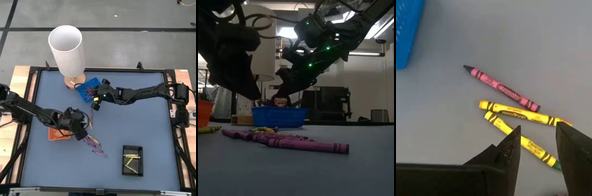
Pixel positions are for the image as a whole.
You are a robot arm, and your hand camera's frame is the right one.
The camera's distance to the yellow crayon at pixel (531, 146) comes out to 6 inches.
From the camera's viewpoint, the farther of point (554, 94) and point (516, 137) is point (554, 94).
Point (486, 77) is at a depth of 7 inches.
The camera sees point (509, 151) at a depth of 3 inches.
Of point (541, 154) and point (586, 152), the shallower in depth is point (586, 152).
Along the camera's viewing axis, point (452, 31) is 9 inches out.
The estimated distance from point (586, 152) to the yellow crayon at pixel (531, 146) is 4 inches.
